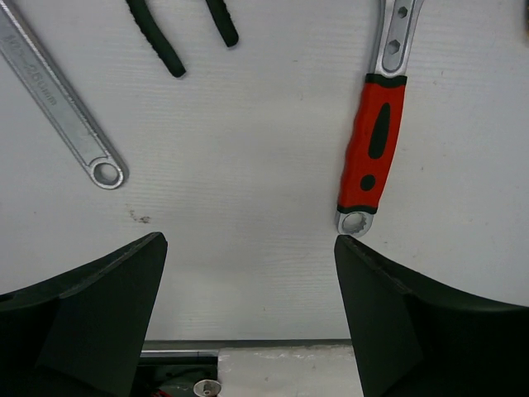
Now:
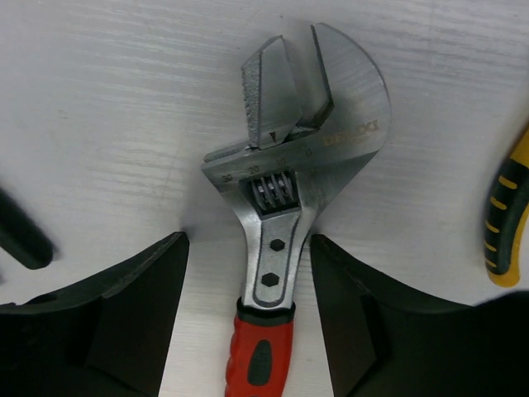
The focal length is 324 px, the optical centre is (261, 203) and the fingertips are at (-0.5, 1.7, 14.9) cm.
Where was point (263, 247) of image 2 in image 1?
[394, 12]
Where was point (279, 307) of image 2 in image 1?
[397, 73]
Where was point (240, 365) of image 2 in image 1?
[365, 133]
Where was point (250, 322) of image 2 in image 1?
[378, 83]
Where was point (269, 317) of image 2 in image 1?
[391, 79]
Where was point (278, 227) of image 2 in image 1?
out of view
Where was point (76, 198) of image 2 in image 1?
out of view
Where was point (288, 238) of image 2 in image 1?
[411, 5]
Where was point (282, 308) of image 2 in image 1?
[399, 75]
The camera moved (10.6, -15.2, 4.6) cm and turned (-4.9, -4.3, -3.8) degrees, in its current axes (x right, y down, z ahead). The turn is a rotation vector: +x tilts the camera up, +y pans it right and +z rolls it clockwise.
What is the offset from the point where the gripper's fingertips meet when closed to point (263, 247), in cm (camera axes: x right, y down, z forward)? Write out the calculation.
In image 1: (394, 12)
Lens distortion: small
Corrected for the turn = (394, 12) rotated by (4.9, 4.3, 3.8) degrees = (447, -24)
Parallax in y = -24 - 247 = -271 px
Pixels from centre = -24 - 203 = -227 px
Depth = (focal length * move down - pixels from centre * move ahead) / parallax = (324 * (-15.2) - (-227) * 4.6) / (-271) = (-4924.8 - (-1044.2)) / (-271) = -3880.6 / (-271) = 14.3 cm
Right of the camera = (x - centre x) * depth / focal length = (263 - 261) * 14.3 / 324 = 0.1 cm
Down from the camera = (y - centre y) * depth / focal length = (247 - 203) * 14.3 / 324 = 1.9 cm
From the fingertips = (right, down, depth) - fingertips = (0.1, 1.9, 14.3) - (-0.5, 1.7, 14.9) = (0.6, 0.2, -0.6) cm
Between the fingers? yes
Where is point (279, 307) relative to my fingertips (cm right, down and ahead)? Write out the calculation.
In image 1: (397, 73)
Lens distortion: small
Corrected for the turn = (397, 73) rotated by (4.9, 4.3, 3.8) degrees = (443, 45)
Parallax in y = 45 - 307 = -262 px
Pixels from centre = 45 - 203 = -158 px
Depth = (focal length * move down - pixels from centre * move ahead) / parallax = (324 * (-15.2) - (-158) * 4.6) / (-262) = (-4924.8 - (-726.8)) / (-262) = -4198 / (-262) = 16.0 cm
Right of the camera = (x - centre x) * depth / focal length = (279 - 261) * 16.0 / 324 = 0.9 cm
Down from the camera = (y - centre y) * depth / focal length = (307 - 203) * 16.0 / 324 = 5.1 cm
From the fingertips = (right, down, depth) - fingertips = (0.9, 5.1, 16.0) - (-0.5, 1.7, 14.9) = (1.4, 3.4, 1.1) cm
Between the fingers? no
